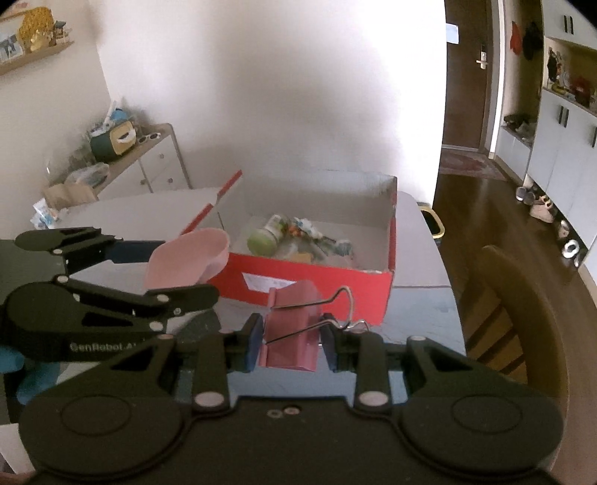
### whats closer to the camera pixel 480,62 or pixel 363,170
Pixel 363,170.

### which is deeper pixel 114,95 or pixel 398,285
Pixel 114,95.

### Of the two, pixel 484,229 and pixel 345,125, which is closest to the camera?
Pixel 345,125.

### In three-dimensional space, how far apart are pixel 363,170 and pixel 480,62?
Roughly 1.997 m.

